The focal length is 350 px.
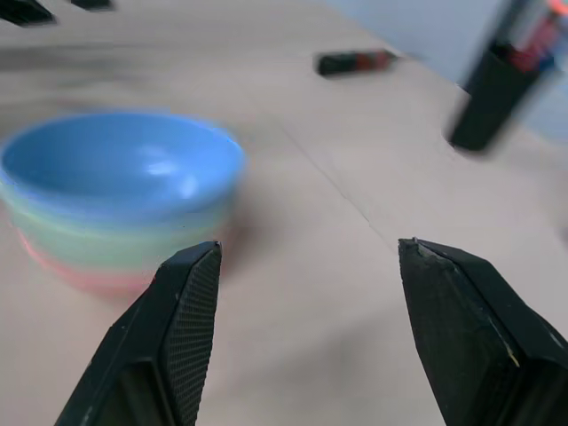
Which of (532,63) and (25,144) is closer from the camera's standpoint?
(25,144)

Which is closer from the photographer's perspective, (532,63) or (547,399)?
(547,399)

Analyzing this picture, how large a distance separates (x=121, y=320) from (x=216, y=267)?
0.035 meters

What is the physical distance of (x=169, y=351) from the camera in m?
0.061

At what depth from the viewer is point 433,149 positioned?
43.7 cm

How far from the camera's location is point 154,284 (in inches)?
2.83

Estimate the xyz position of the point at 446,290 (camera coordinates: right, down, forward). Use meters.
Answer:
(0.035, 0.016, 0.072)

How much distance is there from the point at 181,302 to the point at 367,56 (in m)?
0.573

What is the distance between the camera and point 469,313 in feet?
0.210

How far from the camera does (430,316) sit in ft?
0.259

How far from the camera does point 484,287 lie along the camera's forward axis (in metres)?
0.067

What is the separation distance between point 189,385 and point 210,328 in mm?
19

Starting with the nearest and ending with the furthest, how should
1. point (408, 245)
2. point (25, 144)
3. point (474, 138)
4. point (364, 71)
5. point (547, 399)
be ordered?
point (547, 399) < point (408, 245) < point (25, 144) < point (474, 138) < point (364, 71)

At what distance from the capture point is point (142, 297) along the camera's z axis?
69 millimetres

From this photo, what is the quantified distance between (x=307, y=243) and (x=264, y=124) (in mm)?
183

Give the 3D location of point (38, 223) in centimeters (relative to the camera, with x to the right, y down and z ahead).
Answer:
(-12.3, 0.5, 17.7)

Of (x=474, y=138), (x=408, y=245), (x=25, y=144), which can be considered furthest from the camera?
(x=474, y=138)

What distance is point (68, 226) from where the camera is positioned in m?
0.174

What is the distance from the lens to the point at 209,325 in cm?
8.7

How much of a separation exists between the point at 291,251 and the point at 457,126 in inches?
11.89

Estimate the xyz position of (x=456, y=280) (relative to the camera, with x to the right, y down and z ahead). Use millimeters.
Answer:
(36, 14, 70)

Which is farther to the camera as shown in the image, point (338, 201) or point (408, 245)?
point (338, 201)

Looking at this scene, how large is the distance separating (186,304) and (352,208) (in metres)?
0.281
